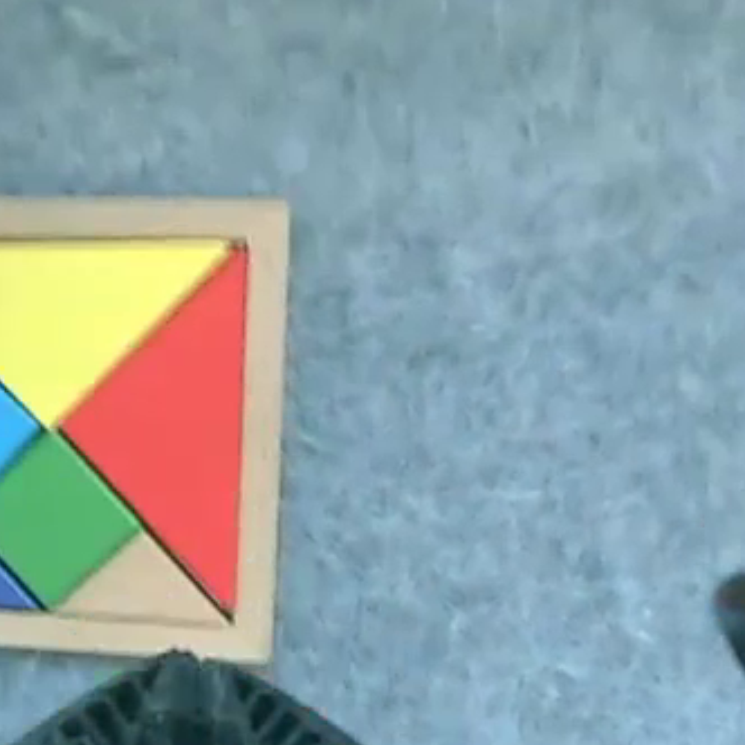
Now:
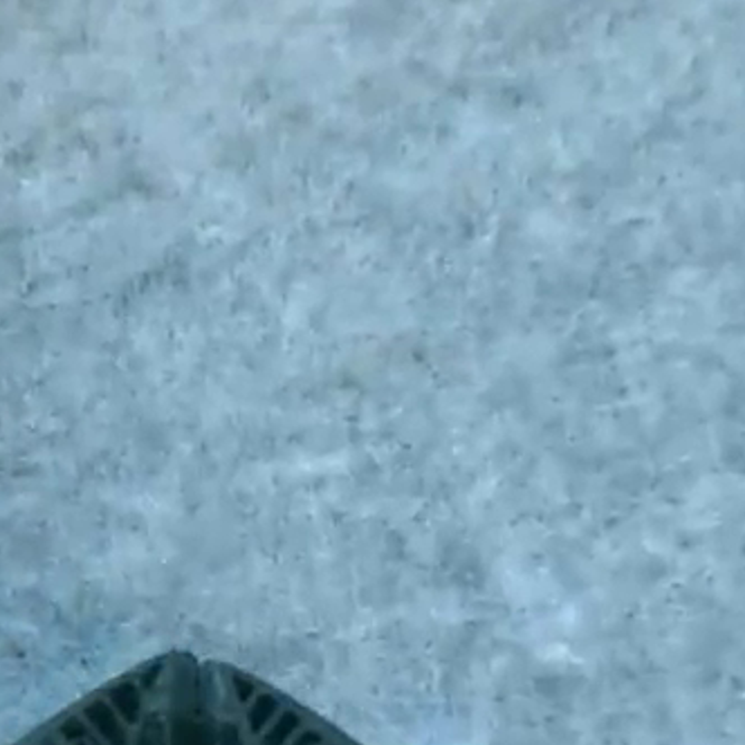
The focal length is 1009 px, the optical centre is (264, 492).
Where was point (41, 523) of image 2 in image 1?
[344, 494]
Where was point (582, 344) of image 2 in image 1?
[691, 453]
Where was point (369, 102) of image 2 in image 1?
[598, 262]
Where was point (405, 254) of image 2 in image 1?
[600, 373]
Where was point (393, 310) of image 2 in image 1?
[585, 407]
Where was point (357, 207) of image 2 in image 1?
[576, 335]
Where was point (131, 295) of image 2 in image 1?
[418, 357]
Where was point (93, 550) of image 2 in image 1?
[376, 517]
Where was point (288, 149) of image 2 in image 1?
[538, 280]
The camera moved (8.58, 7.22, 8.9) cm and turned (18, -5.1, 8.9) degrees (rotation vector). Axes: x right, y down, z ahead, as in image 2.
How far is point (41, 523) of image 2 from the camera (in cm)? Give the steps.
Match in image 1: (344, 494)
Lens distortion: small
With the camera's turn undone = (344, 494) rotated by (-18, 5.1, -8.9) degrees = (467, 802)
Shift in x = 467 − 41 = 426 px
Pixels from centre = 467 − 264 = 203 px
Depth = (focal length × move right − pixels from centre × move ahead) ÷ shift = (1009 × 8.58 − 203 × 8.9) ÷ 426 = (8657.22 − 1806.7) ÷ 426 = 6850.52 ÷ 426 = 16.1 cm
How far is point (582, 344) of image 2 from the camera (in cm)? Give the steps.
Match in image 1: (691, 453)
Lens distortion: small
With the camera's turn undone = (691, 453) rotated by (-18, 5.1, -8.9) degrees = (829, 702)
Shift in y = 702 − 344 = 358 px
Pixels from centre = 702 − 492 = 210 px
Depth = (focal length × move down − pixels from centre × move ahead) ÷ shift = (1009 × 7.22 − 210 × 8.9) ÷ 358 = (7284.98 − 1869) ÷ 358 = 5415.98 ÷ 358 = 15.1 cm
